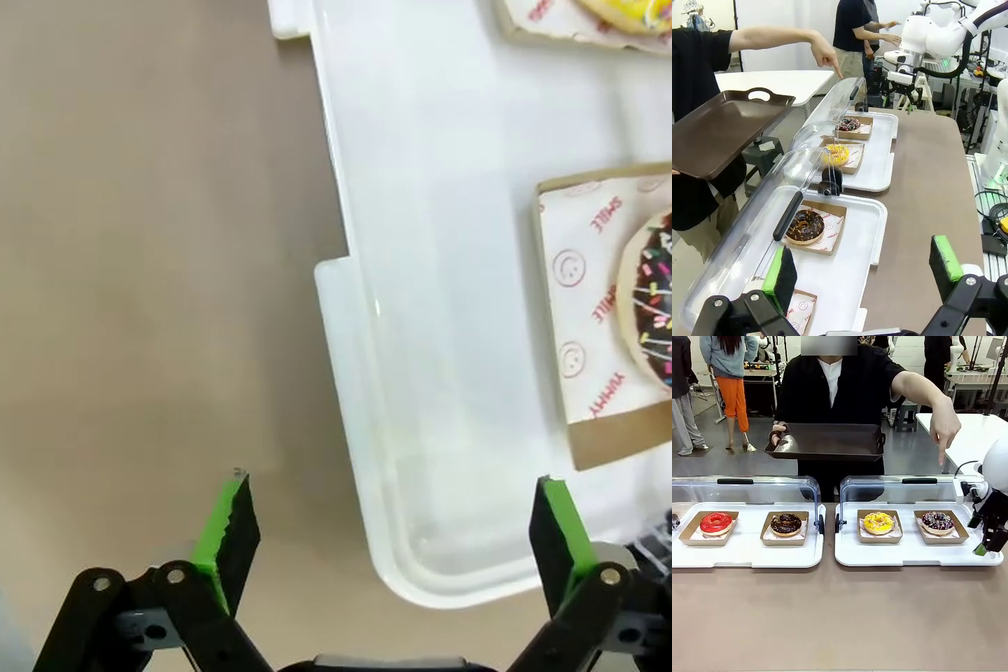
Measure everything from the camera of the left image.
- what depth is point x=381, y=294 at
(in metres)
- 0.223 m
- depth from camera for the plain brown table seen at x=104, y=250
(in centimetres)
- 22.5 cm
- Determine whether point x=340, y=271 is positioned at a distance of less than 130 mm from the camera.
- No
